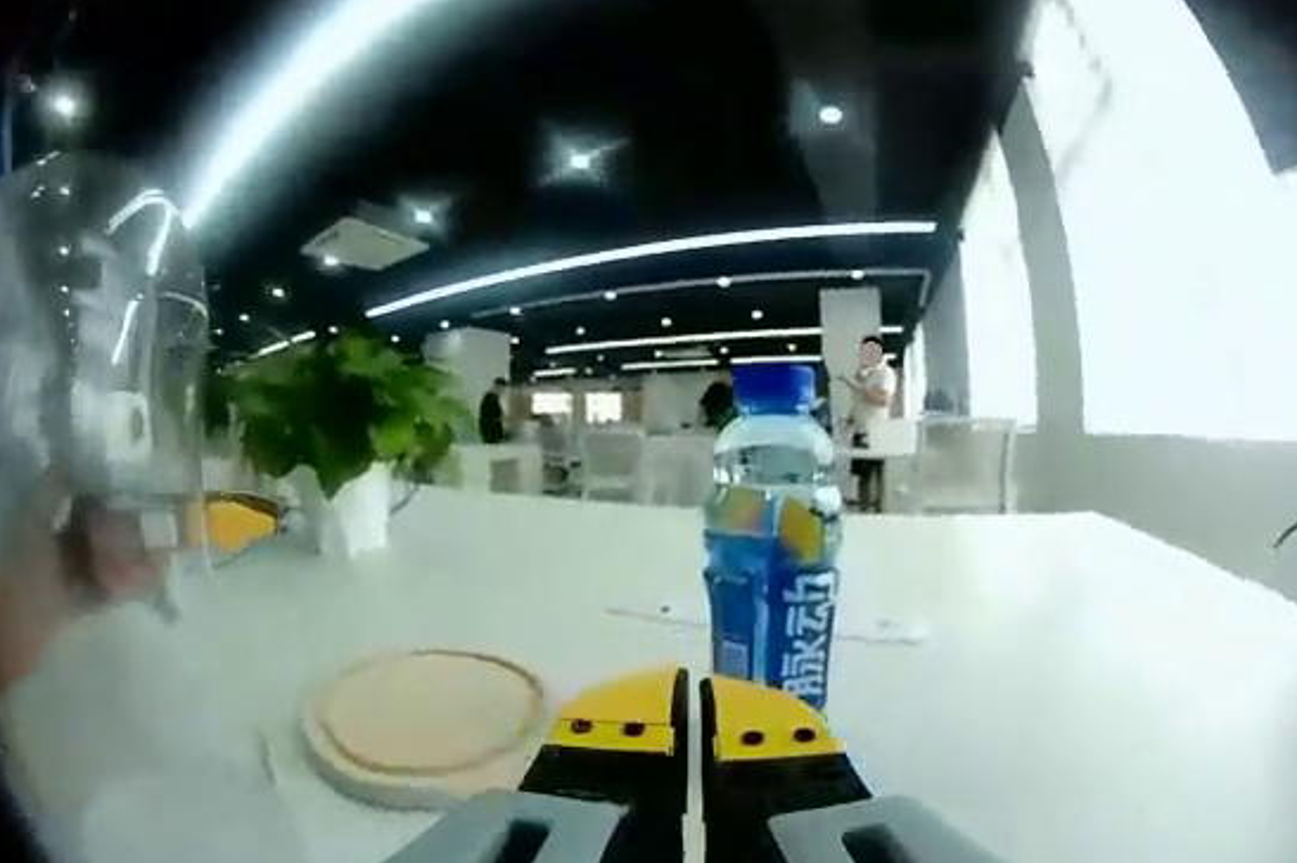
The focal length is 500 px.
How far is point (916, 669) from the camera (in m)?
0.31
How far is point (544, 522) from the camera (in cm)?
92.0
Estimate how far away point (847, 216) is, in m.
3.73
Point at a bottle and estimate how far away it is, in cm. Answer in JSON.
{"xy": [771, 534], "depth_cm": 22.0}
